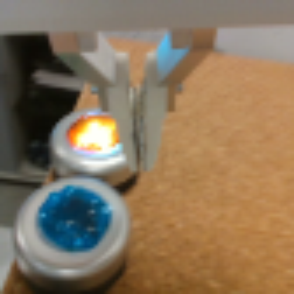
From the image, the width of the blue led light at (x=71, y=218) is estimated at 44 mm.
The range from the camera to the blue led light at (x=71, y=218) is 229 mm.
